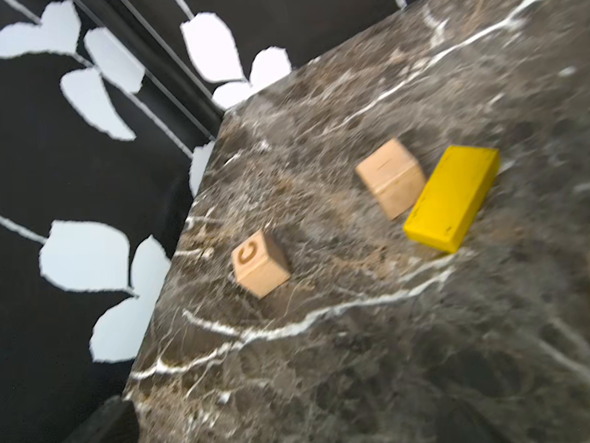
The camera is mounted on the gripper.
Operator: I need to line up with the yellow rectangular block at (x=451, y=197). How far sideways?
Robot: Right 94 mm.
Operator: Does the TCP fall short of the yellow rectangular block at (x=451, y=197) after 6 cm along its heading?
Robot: Yes.
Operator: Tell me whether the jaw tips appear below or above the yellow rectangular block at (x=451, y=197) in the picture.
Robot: Below.
